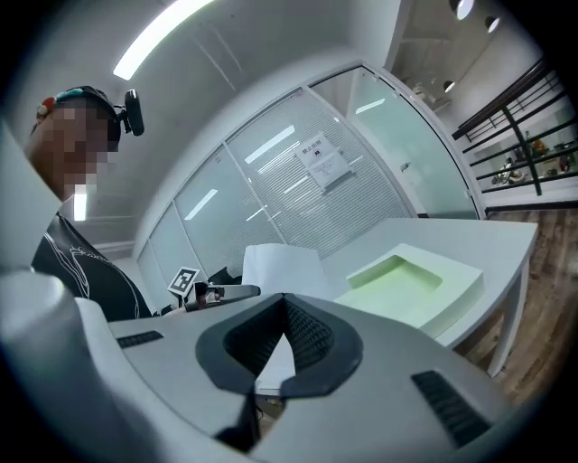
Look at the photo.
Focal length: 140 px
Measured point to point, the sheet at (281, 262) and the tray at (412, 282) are 37 cm apart.
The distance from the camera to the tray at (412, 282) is 29 cm.
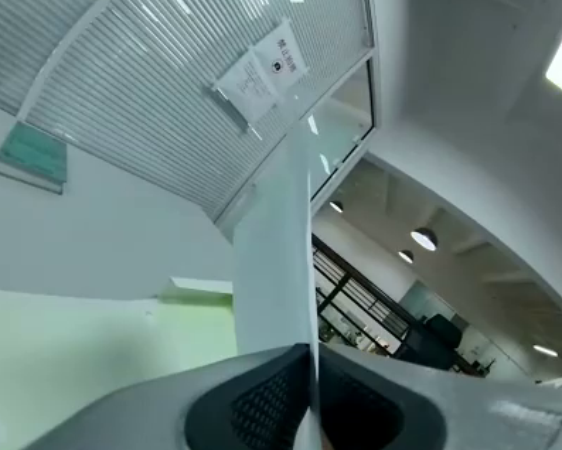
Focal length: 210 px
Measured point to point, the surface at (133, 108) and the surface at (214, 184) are 59 cm apart.
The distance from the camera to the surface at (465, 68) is 157 cm.
